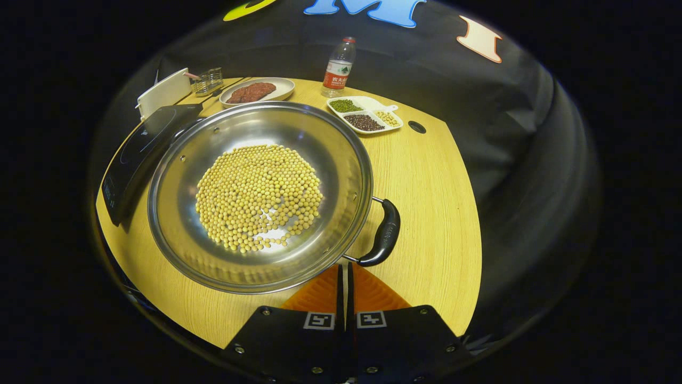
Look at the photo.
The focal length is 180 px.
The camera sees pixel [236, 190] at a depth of 189 mm.
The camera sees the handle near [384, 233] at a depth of 151 mm.
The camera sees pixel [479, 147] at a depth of 464 mm.
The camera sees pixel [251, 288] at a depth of 97 mm.
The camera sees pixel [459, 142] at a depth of 507 mm.
